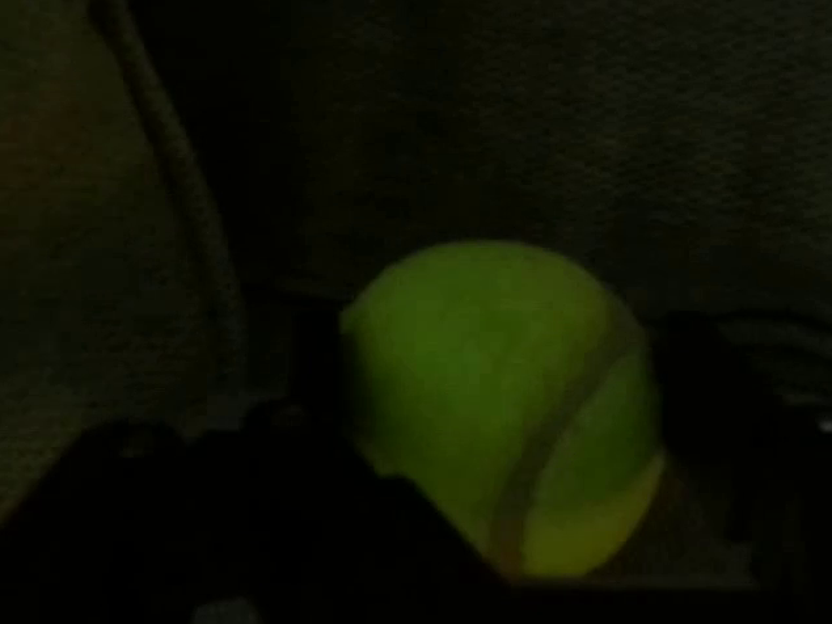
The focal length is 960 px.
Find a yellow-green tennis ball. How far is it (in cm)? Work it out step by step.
Location: (501, 384)
Edges: (373, 282), (648, 506)
Apparent size = sqrt((648 - 373)^2 + (506 - 282)^2) = 355 px
Real size ≈ 5.8 cm
Depth = focal length * real size / apparent size = 960 * 5.8 / 355 = 15.7 cm
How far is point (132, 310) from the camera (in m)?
0.21
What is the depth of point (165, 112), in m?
0.21
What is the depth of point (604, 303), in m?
0.16
